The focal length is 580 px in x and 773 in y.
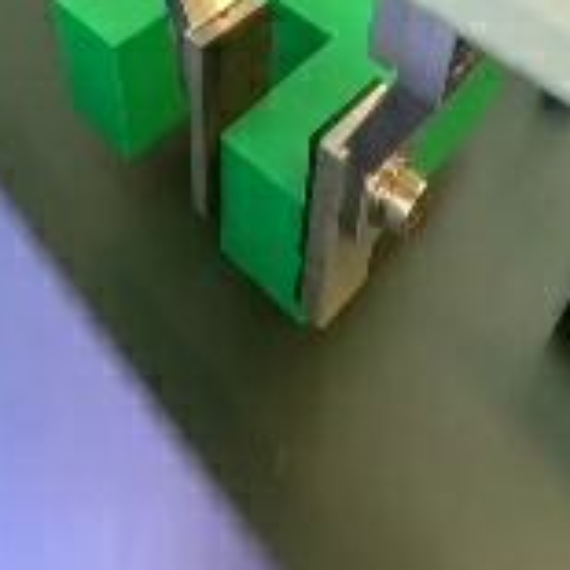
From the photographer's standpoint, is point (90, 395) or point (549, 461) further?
point (549, 461)

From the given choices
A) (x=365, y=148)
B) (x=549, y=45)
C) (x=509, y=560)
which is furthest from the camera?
(x=509, y=560)

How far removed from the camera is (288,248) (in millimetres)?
143

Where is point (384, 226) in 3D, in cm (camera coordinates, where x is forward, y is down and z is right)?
(12.1, -0.9, 2.0)

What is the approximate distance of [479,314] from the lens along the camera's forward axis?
7.28 inches

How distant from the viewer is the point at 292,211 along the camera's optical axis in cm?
13.8

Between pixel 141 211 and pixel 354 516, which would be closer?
pixel 354 516

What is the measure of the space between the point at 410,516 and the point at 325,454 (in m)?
0.025

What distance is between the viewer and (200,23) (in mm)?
134

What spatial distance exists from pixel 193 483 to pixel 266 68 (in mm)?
89

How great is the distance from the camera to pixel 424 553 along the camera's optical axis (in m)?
0.144

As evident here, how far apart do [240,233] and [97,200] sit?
0.068 meters

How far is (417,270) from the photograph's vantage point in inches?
7.56

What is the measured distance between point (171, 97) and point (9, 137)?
68 millimetres

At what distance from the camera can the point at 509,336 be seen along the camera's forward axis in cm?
18.1

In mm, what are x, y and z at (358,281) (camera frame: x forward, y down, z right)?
(142, 0, 18)

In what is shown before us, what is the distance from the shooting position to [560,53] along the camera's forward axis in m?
0.067

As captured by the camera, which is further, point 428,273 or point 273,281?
point 428,273

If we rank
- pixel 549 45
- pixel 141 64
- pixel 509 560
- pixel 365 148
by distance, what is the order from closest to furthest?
pixel 549 45, pixel 365 148, pixel 509 560, pixel 141 64

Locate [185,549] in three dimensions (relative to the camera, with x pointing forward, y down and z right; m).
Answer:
(0.085, 0.030, -0.015)

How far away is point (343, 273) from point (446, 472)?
0.178 ft

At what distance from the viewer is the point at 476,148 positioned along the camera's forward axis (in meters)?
0.225
